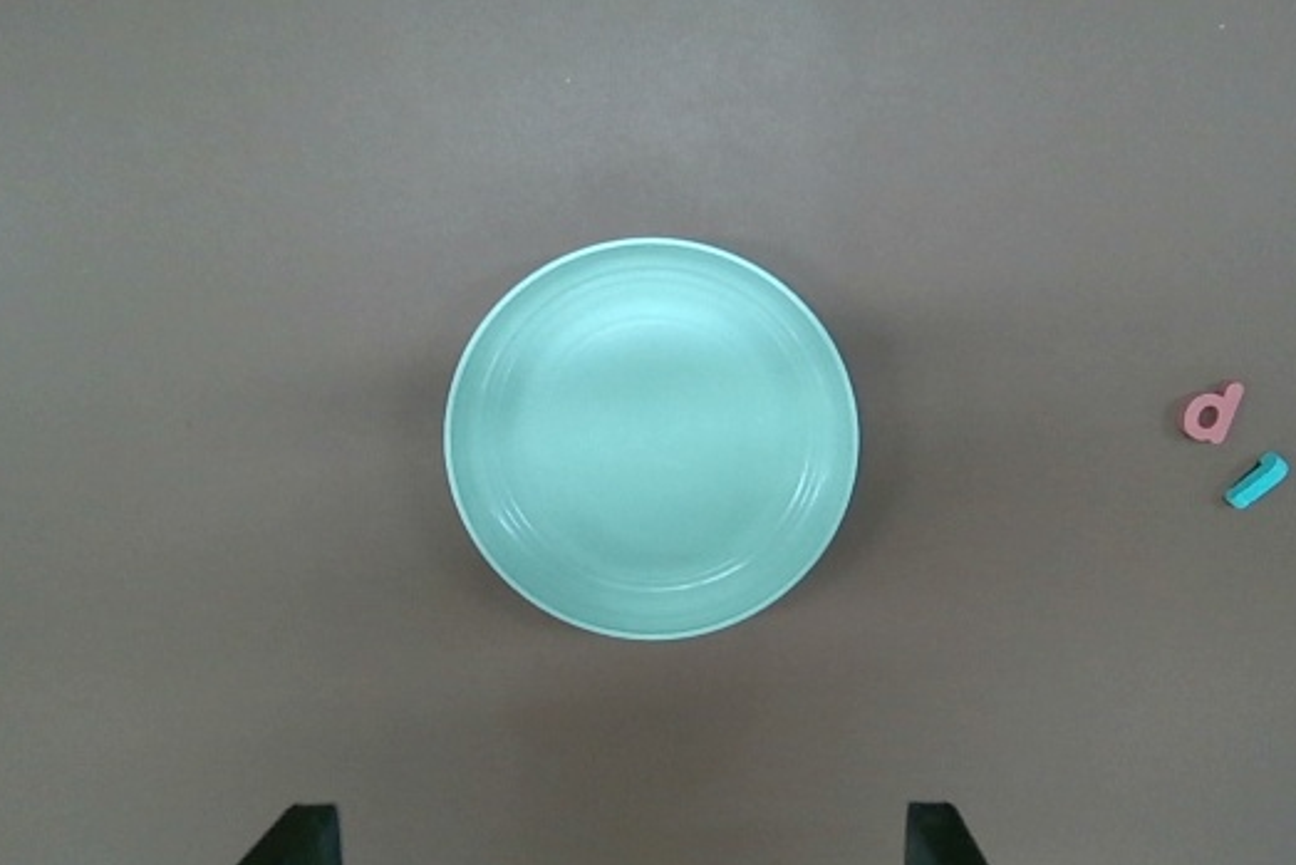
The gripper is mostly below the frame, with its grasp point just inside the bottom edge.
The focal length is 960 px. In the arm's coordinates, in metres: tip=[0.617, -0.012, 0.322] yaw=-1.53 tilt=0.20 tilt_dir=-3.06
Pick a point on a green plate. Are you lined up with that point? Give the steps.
Green plate: at (655, 449)
Where the gripper would land: (659, 405)
Offset right in the image: about -0.002 m
Offset up in the image: about -0.023 m
Image right, in the arm's axes = (cos(yaw), sin(yaw)) = (cos(-1.53), sin(-1.53)) = (0.041, -0.999)
Image up, in the arm's axes = (-sin(yaw), cos(yaw)) = (0.999, 0.041)
Move = offset right * image right + offset up * image up = -0.002 * (0.041, -0.999) + (-0.023) * (0.999, 0.041) = (-0.023, 0.001) m
Target = tip + move = (0.617, -0.012) + (-0.023, 0.001) = (0.594, -0.011) m
Distance to move = sqrt((-0.023)^2 + 0.001^2) = 0.023 m
Lined up (within 0.02 m)? 0.023 >= 0.02, so no
